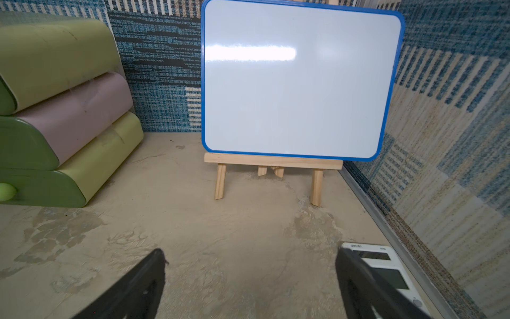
Question: Is the blue-framed whiteboard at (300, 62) on the gripper's right or left side?
A) right
B) left
Answer: A

Question: What forward advance puts the fingertips level with the blue-framed whiteboard?
A) 51.3 centimetres
B) 24.1 centimetres
Answer: B

